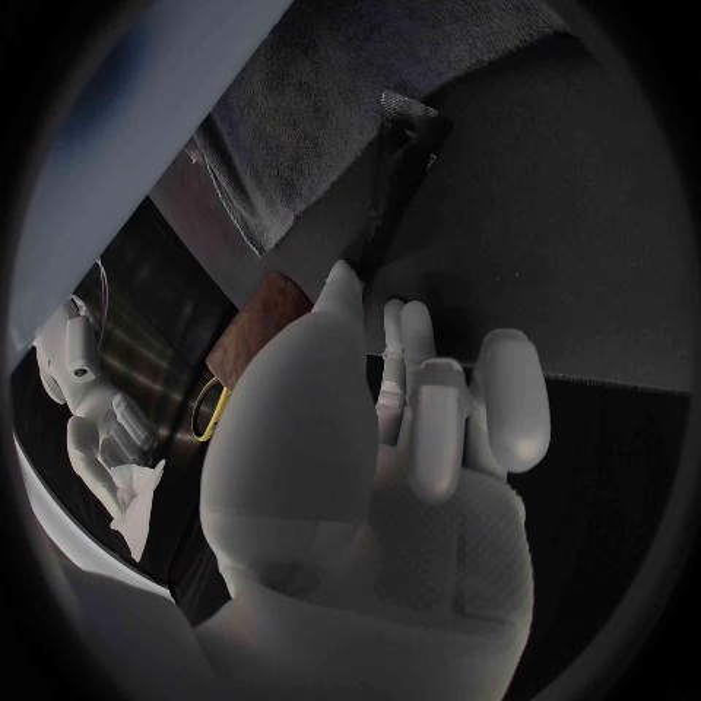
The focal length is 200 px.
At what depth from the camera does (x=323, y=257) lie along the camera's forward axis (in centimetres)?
16.6

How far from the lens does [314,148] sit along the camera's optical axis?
0.089 metres

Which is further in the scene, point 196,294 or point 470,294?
point 196,294

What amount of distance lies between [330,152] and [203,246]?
391 mm

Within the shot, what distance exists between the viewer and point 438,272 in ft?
0.369

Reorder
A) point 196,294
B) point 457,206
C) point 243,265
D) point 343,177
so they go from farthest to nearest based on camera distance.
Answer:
point 196,294 → point 243,265 → point 343,177 → point 457,206

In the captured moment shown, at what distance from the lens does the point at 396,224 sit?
0.106 meters

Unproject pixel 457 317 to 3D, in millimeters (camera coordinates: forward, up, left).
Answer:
(127, 19, -72)

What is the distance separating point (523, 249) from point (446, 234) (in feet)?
0.132

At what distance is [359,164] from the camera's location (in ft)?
0.291

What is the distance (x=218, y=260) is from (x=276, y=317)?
25.5 cm

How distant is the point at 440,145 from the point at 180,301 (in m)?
1.127

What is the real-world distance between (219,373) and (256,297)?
0.268 ft

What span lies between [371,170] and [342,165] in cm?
1.6

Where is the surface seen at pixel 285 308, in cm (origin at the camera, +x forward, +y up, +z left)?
(21.7, 3.9, 7.7)

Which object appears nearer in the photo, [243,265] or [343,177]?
[343,177]

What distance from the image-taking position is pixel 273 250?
0.198m

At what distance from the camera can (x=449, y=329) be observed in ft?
0.464

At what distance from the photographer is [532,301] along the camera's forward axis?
8.2 centimetres

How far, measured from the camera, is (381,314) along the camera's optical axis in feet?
0.586

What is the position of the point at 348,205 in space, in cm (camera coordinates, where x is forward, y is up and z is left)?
(11.3, 7.4, 0.3)

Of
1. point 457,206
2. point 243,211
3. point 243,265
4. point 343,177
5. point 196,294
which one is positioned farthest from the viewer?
point 196,294

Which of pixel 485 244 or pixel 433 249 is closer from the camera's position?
pixel 485 244
